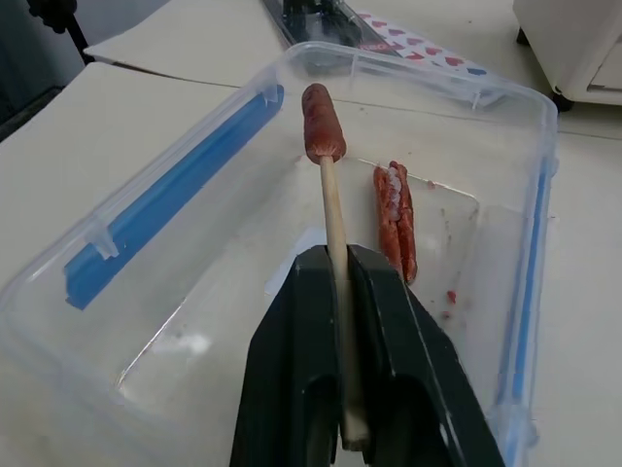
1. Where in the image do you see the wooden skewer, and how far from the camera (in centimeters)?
334,208, 11.1 cm
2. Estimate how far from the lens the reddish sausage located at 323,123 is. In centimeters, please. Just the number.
16.0
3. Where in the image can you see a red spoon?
Not visible.
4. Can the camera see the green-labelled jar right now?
No.
